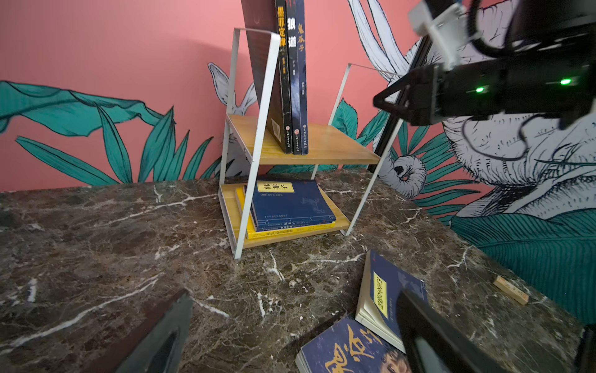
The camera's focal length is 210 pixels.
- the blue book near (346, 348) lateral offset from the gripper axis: 0.083 m to the right.
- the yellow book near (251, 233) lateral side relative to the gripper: Left.
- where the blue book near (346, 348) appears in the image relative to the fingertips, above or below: Below.
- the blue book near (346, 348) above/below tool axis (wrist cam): 0.257 m down.
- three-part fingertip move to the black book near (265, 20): 0.030 m to the left; 0.140 m up; 0.274 m forward.
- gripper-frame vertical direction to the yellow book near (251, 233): Down.
